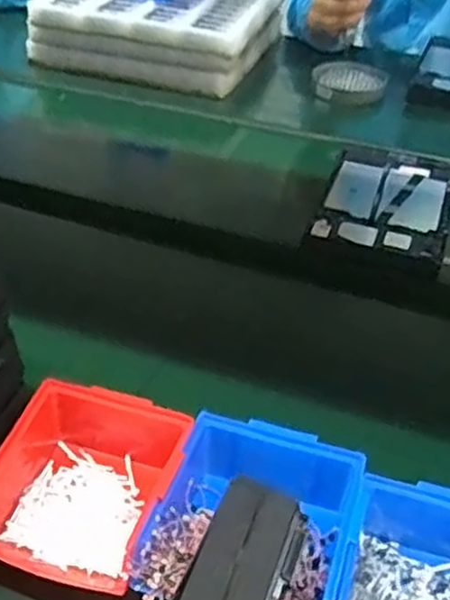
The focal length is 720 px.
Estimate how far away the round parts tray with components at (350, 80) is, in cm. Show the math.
Endpoints: (311, 77), (385, 88)
True span ≈ 11.8 cm
Span in the image = √((385 - 311)² + (88 - 77)²) = 75 px
Depth = focal length × true span / span in the image = 720 × 11.8 / 75 = 113.3 cm
